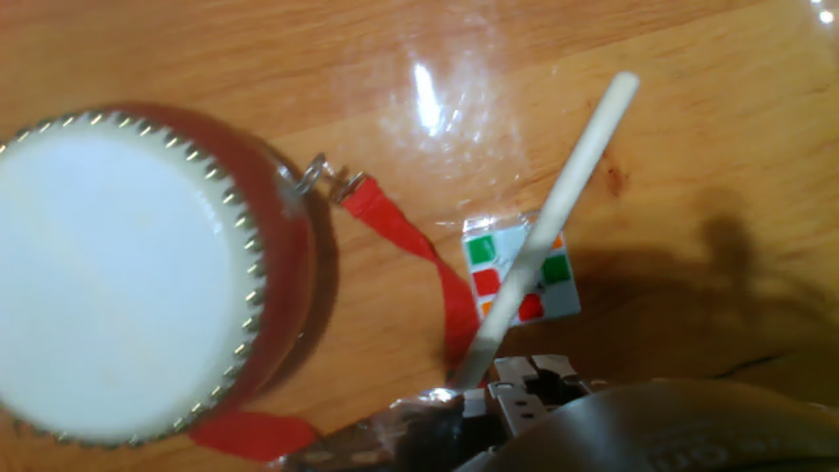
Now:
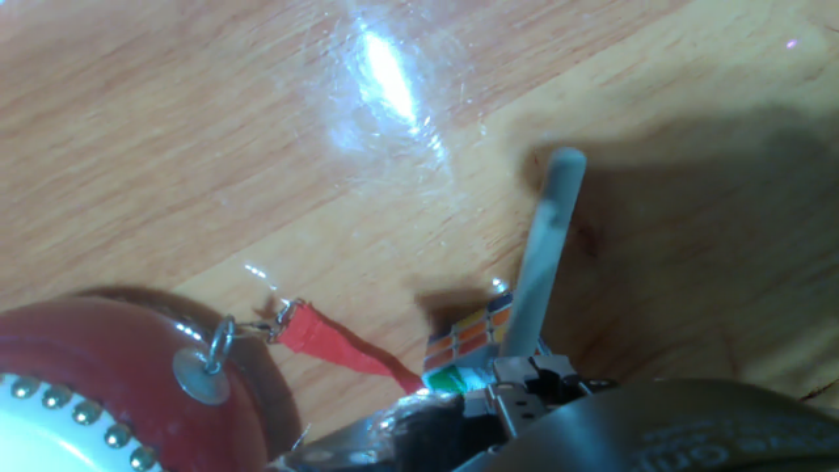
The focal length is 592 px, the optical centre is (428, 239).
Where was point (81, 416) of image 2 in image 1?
[212, 173]
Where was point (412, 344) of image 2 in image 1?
[450, 234]
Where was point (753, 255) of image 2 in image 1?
[745, 224]
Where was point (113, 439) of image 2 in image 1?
[230, 198]
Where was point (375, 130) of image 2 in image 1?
[468, 49]
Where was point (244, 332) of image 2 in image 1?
[318, 187]
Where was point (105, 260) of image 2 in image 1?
[221, 102]
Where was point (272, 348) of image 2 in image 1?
[334, 209]
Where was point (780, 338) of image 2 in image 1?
[752, 301]
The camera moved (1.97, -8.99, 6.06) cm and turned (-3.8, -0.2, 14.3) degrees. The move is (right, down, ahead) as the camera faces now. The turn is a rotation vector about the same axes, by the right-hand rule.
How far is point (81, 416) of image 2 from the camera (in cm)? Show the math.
Same point in image 1: (212, 173)
Lens distortion: small
Without the rotation = (212, 173) rotated by (3.8, 0.2, -14.3) degrees = (198, 189)
Shift in y = 189 - 416 = -227 px
Pixels from centre = 189 - 239 = -50 px
Depth = (focal length * move down - pixels from centre * move ahead) / shift = (592 * (-8.99) - (-50) * 6.06) / (-227) = (-5322.08 - (-303)) / (-227) = -5019.08 / (-227) = 22.1 cm
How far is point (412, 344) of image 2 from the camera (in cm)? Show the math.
Same point in image 1: (450, 234)
Lens distortion: small
Without the rotation = (450, 234) rotated by (3.8, 0.2, -14.3) degrees = (445, 189)
Shift in y = 189 - 344 = -155 px
Pixels from centre = 189 - 239 = -50 px
Depth = (focal length * move down - pixels from centre * move ahead) / shift = (592 * (-8.99) - (-50) * 6.06) / (-155) = (-5322.08 - (-303)) / (-155) = -5019.08 / (-155) = 32.4 cm
